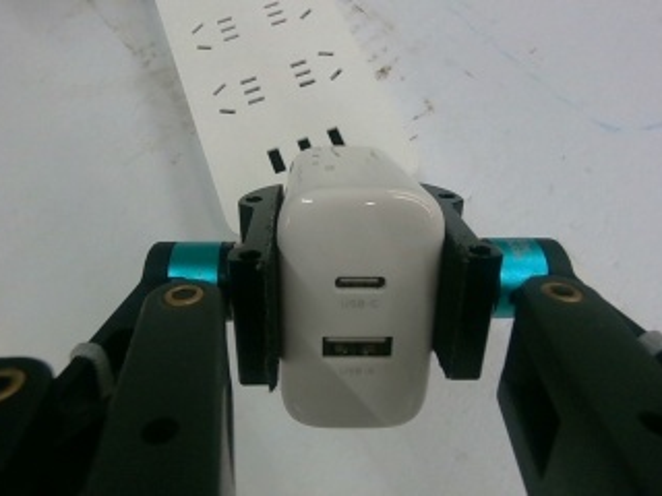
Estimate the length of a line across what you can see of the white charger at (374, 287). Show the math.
Physical span: about 3.1 cm
Edges: (282, 287), (435, 287)
Span in the image = 435 - 282 = 153 px
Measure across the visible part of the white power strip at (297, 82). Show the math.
Physical span: about 8.4 cm
Edges: (192, 117), (364, 61)
Span in the image = sqrt((364 - 192)^2 + (117 - 61)^2) = 181 px
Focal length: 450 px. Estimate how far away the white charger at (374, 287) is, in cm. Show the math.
Depth = focal length * physical span / span in the image = 450 * 3.1 / 153 = 9.1 cm
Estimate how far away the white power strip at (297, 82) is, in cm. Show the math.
Depth = focal length * physical span / span in the image = 450 * 8.4 / 181 = 20.9 cm
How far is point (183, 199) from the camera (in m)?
0.225
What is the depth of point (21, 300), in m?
0.211
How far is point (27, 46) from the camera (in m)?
0.270
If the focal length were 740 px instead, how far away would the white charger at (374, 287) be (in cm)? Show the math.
Depth = focal length * physical span / span in the image = 740 * 3.1 / 153 = 15.0 cm
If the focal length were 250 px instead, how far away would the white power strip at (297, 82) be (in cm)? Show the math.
Depth = focal length * physical span / span in the image = 250 * 8.4 / 181 = 11.6 cm
